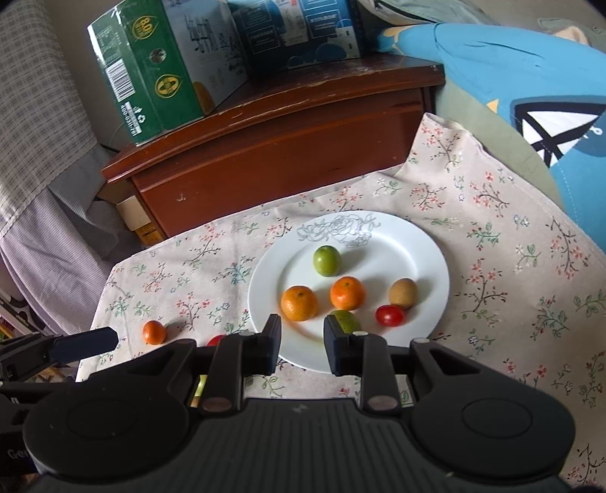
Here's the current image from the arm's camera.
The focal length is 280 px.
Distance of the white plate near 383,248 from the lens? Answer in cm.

30 cm

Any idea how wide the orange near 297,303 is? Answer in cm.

3 cm

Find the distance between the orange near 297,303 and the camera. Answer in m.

0.25 m

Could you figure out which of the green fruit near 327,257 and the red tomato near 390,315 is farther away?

the green fruit

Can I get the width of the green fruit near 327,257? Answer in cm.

3 cm

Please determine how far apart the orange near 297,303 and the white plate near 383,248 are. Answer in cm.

12 cm

